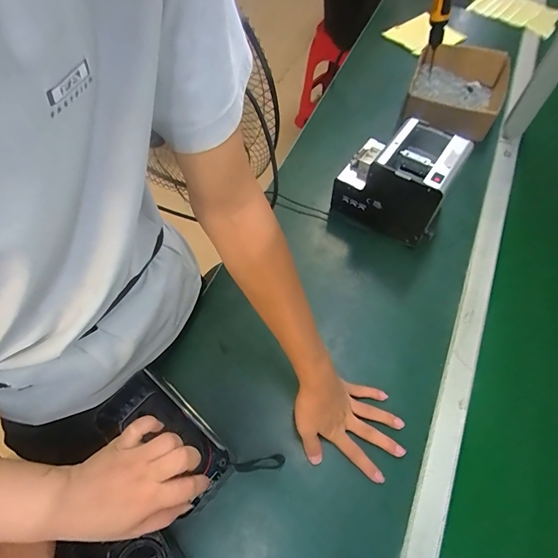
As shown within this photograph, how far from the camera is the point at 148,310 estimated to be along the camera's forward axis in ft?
1.44

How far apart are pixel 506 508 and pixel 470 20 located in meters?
1.56

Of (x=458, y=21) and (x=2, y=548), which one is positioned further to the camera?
(x=458, y=21)

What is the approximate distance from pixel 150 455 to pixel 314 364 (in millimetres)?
199

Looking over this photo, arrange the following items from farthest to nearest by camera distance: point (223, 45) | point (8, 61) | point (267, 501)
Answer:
point (267, 501) → point (223, 45) → point (8, 61)

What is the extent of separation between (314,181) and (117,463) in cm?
72.9

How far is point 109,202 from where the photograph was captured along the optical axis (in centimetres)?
28.2

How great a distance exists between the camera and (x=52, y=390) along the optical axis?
42.6 centimetres

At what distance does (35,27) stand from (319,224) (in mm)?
537

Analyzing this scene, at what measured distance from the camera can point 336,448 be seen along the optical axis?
48.4 cm

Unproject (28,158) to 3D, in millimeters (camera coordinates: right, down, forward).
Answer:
(-153, -73, 220)

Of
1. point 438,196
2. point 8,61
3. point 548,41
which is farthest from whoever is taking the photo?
point 548,41

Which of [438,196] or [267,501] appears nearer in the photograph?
[267,501]

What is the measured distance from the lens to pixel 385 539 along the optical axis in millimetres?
424

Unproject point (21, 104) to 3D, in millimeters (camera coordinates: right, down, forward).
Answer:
(-139, -94, 196)

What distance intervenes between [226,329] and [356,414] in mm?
249

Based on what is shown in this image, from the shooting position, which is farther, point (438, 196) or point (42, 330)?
point (438, 196)

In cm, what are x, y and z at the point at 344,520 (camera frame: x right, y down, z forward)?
(8.1, 29.8, 44.1)

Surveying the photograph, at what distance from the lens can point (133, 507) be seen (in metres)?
0.34

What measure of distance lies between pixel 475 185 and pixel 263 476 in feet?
2.04

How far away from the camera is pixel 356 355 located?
0.55 metres

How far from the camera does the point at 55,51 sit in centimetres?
19.4

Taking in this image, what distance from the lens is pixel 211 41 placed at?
24.6cm
